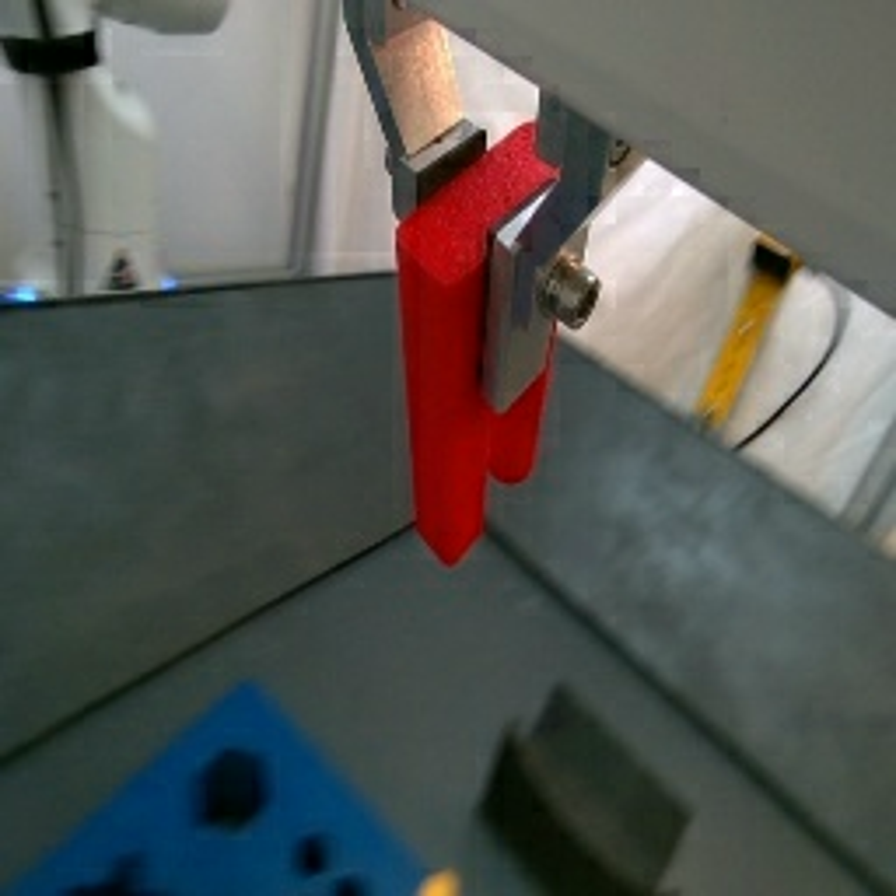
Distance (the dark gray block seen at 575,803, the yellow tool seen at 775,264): 44.8 cm
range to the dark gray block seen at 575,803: 41.5 cm
